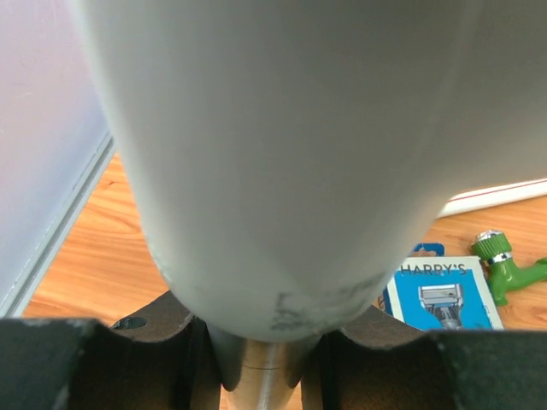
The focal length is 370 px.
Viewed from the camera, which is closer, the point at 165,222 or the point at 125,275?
the point at 165,222

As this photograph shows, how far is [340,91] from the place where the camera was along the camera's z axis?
1.77 inches

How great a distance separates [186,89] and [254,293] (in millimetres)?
36

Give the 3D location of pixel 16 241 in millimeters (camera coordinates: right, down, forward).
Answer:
(-306, 43, 430)

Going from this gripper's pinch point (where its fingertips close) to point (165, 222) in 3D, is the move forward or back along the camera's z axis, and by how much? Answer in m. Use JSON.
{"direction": "back", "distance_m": 0.089}

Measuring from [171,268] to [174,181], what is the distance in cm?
2.0

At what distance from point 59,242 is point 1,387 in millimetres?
501

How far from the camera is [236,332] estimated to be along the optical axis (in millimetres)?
67

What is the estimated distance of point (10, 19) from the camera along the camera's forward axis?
0.37 m

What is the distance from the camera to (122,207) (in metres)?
0.47

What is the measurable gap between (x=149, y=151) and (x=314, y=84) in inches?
0.99

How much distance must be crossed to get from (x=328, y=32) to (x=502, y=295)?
0.46 m

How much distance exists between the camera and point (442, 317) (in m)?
0.37

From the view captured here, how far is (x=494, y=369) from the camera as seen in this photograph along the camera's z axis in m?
0.03

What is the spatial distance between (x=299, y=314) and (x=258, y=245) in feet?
0.06

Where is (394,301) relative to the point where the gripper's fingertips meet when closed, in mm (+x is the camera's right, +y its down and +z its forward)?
(128, 81, 230)

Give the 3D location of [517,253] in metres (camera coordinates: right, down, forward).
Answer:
(0.301, 0.060, 0.456)

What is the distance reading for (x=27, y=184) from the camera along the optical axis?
43.6cm

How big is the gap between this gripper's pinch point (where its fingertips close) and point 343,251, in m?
0.09

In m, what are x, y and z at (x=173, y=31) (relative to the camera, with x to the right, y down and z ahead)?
(-0.011, -0.020, 0.041)

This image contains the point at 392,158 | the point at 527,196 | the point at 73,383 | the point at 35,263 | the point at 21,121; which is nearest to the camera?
the point at 73,383

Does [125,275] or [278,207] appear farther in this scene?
[125,275]

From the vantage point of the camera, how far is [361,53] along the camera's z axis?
0.140 ft

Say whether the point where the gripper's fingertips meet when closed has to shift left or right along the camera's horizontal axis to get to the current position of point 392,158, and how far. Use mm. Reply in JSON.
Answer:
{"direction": "right", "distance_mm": 20}

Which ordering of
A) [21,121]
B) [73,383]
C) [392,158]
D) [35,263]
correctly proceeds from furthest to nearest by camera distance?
1. [35,263]
2. [21,121]
3. [392,158]
4. [73,383]

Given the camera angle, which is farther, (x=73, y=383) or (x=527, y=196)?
(x=527, y=196)

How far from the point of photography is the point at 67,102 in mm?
483
